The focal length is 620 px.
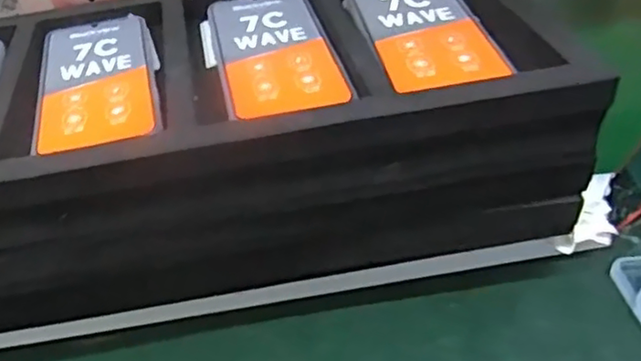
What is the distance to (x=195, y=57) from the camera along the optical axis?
441 mm

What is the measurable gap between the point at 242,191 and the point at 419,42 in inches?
6.23

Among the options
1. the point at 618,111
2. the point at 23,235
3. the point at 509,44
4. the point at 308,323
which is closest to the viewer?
the point at 23,235

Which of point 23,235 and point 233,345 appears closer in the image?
point 23,235

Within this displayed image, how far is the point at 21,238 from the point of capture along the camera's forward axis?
34.7 centimetres

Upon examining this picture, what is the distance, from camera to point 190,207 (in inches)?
14.21

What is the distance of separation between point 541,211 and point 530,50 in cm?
10.6

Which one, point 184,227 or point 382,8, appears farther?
point 382,8

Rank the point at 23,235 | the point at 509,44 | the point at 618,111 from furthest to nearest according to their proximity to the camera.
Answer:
the point at 618,111, the point at 509,44, the point at 23,235

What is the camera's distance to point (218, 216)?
37.1cm

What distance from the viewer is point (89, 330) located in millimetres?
452

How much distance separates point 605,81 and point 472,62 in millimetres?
73

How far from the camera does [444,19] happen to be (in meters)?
0.439

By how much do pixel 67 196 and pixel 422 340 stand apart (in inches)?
10.10

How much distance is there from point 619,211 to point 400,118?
0.251 m

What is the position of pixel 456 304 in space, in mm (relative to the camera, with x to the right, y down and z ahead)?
(93, 86, 470)

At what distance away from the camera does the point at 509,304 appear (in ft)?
1.535

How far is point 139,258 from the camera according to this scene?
0.384 m

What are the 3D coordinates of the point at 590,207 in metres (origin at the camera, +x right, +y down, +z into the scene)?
(0.196, 0.018, 0.500)

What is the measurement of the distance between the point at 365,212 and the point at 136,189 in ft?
0.461

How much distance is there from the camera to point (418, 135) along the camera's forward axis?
0.357 metres

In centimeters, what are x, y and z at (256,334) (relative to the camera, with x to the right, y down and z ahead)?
(-4.6, 10.6, 44.4)

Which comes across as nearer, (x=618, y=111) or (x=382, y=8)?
(x=382, y=8)
